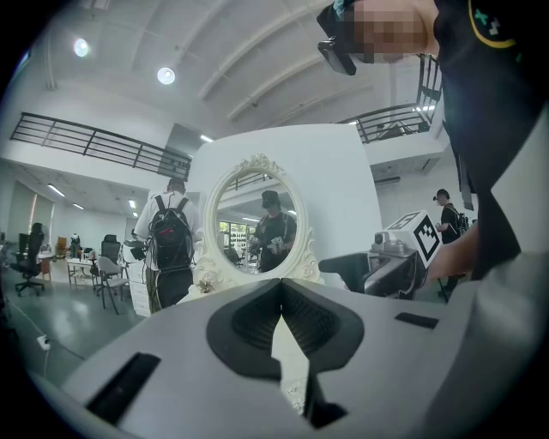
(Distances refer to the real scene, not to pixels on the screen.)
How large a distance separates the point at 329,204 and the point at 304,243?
387 mm

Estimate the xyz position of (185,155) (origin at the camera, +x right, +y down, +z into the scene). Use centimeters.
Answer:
(-291.0, -200.8, 347.3)

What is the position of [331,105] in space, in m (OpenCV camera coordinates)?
(2.068, -4.160, 3.662)

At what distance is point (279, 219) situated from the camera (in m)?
0.764

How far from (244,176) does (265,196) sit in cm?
17.4

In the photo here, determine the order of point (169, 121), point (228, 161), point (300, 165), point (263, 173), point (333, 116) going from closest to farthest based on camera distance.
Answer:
point (263, 173) → point (300, 165) → point (228, 161) → point (169, 121) → point (333, 116)

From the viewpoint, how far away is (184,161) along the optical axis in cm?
341.5

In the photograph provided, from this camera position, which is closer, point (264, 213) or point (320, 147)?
point (264, 213)

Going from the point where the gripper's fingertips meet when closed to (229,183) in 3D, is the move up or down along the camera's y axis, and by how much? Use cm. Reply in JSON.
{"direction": "up", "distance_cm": 23.7}

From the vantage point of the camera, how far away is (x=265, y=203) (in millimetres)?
762

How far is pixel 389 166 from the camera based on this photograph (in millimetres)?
2152

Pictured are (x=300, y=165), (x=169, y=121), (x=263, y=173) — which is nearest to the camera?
(x=263, y=173)

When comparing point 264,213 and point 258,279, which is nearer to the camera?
point 258,279

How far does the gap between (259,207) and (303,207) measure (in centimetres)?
25.3

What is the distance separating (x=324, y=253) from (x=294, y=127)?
1.332 meters

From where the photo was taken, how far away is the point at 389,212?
2557 mm

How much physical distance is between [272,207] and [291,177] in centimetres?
20.7

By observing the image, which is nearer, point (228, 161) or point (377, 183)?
point (228, 161)

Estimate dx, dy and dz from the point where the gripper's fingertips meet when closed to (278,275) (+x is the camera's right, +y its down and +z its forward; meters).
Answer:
(0.007, 0.248, 0.523)

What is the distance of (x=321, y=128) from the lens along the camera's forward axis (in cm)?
106.7

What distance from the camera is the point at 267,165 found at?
713 mm

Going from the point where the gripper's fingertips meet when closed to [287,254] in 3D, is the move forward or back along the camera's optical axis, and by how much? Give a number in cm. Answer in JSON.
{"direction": "forward", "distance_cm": 60.4}

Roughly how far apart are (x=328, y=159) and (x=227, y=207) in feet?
2.793

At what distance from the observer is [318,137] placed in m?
1.058

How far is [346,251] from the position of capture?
77.5cm

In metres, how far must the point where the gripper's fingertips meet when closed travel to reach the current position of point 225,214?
0.633

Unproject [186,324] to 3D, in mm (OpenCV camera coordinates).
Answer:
(-39, 47, 40)
